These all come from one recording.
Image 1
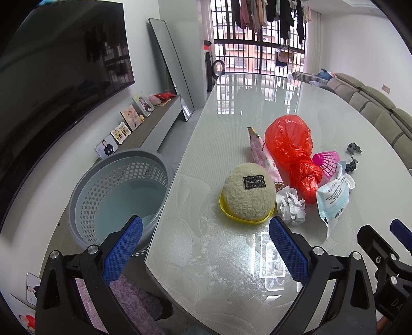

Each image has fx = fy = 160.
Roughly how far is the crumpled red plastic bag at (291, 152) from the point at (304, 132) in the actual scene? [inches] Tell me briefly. Straight line: 1.7 inches.
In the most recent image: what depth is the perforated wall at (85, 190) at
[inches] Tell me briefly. Approximately 12.1 inches.
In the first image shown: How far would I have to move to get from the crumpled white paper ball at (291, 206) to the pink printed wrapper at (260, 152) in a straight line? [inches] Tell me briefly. Just about 4.1 inches.
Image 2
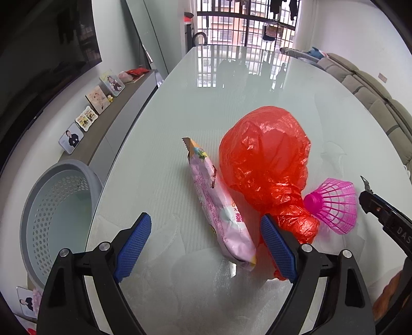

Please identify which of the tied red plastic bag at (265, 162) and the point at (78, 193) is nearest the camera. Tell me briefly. Closer: the tied red plastic bag at (265, 162)
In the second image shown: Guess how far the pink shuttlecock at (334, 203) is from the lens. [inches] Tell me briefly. Around 4.3 inches.
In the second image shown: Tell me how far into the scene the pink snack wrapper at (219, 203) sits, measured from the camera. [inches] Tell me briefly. Maybe 5.0 inches.
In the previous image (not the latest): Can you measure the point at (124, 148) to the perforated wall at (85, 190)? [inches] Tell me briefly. About 29.7 inches, straight-line.
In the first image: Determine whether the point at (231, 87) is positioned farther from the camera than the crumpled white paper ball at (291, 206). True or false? True
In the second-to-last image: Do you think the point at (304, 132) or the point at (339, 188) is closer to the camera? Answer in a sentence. The point at (339, 188) is closest.
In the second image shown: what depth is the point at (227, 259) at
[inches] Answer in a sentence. It's about 5.1 inches away.
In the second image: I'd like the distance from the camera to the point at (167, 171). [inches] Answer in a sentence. It's 7.3 inches away.
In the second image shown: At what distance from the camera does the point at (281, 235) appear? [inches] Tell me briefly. Looks like 3.2 inches.
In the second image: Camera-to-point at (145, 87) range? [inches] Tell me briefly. Looks like 49.9 inches.
